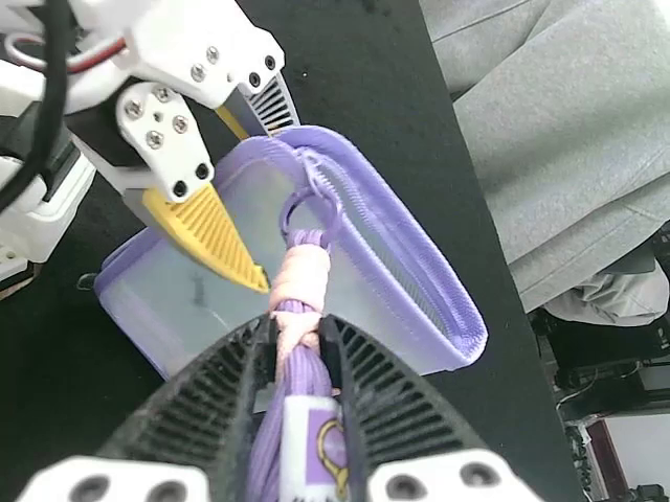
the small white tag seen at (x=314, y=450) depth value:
95 millimetres
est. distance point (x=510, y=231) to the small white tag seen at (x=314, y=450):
669 millimetres
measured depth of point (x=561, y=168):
651 millimetres
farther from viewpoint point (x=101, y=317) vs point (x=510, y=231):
point (x=510, y=231)
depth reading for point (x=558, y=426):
498 millimetres
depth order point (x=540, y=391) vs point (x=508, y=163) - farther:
point (x=508, y=163)
